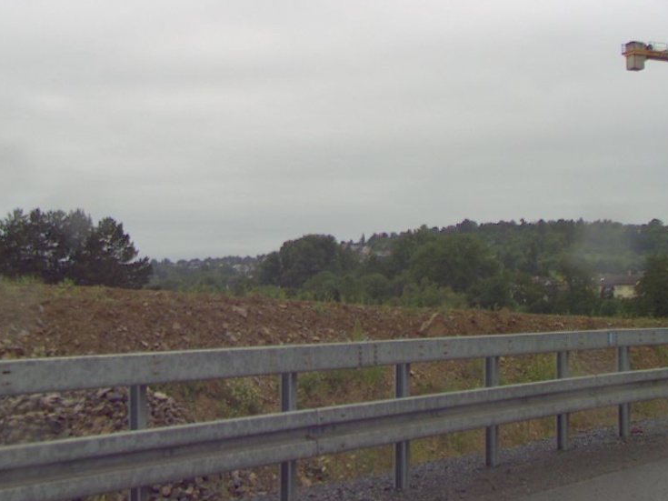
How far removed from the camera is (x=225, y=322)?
50.7 feet

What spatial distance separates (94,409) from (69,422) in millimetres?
435

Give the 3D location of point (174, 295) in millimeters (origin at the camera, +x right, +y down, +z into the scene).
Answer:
(-2926, 778, 16201)

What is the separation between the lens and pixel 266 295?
59.9 ft

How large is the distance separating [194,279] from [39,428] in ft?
27.8

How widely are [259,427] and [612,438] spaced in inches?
211

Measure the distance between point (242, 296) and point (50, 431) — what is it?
9.03 metres

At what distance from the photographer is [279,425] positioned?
1369 cm

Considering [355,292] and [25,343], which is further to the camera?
[355,292]

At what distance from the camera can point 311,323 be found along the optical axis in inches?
697

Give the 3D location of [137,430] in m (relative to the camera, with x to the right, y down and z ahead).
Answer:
(-2.03, 1.78, 9.04)

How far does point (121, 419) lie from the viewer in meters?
8.99

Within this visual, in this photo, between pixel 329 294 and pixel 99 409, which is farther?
pixel 329 294

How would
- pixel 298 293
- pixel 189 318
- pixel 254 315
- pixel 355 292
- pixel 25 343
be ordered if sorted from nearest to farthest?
pixel 25 343 < pixel 189 318 < pixel 254 315 < pixel 298 293 < pixel 355 292

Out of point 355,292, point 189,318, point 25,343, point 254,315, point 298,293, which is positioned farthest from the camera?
point 355,292

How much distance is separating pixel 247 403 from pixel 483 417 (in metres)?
6.74

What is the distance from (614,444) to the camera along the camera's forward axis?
9478 millimetres

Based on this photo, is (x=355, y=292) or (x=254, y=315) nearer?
(x=254, y=315)

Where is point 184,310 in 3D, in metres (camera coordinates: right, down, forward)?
(-2.58, 0.99, 15.15)

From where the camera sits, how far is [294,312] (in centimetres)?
1782

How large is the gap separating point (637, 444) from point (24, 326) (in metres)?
7.97

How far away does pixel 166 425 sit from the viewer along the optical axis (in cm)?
935

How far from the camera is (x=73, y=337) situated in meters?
12.7
